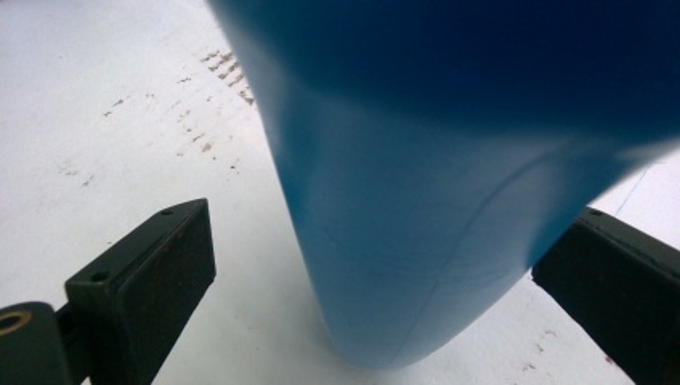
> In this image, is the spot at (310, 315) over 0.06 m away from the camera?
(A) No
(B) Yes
(B) Yes
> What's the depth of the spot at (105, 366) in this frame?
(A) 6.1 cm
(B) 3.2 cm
(A) 6.1 cm
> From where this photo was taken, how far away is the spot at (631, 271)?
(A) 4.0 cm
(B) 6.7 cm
(B) 6.7 cm
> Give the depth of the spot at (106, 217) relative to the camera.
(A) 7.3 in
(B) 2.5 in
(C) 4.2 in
(A) 7.3 in
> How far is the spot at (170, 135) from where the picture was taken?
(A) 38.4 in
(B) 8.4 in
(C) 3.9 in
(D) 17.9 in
(B) 8.4 in
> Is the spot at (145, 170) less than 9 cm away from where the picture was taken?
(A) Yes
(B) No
(B) No
